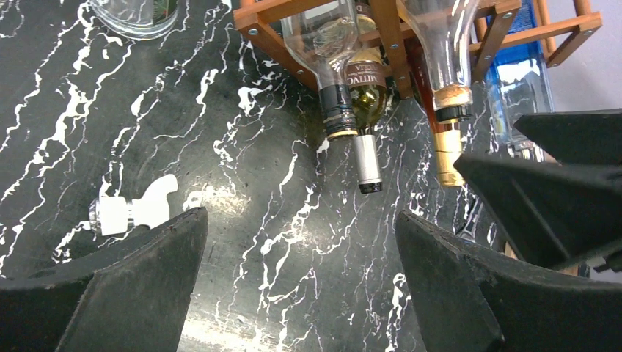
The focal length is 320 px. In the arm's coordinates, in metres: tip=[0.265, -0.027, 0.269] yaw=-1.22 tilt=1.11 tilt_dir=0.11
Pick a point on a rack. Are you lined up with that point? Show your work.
Rack: at (257, 14)
Going straight down, the gripper lands at: (207, 228)
Gap right in the image ≈ -0.001 m
Gap up in the image ≈ 0.164 m
Image right, in the arm's axes = (cos(yaw), sin(yaw)) = (cos(-1.22), sin(-1.22)) = (0.344, -0.939)
Image up, in the arm's axes = (-sin(yaw), cos(yaw)) = (0.939, 0.344)
Move = gap right × image right + gap up × image up = -0.001 × (0.344, -0.939) + 0.164 × (0.939, 0.344) = (0.154, 0.057) m
Target = tip + move = (0.265, -0.027) + (0.154, 0.057) = (0.419, 0.030) m
Distance to move = √(0.154² + 0.057²) = 0.164 m
Lined up (within 0.02 m)? 0.164 ≥ 0.02, so no
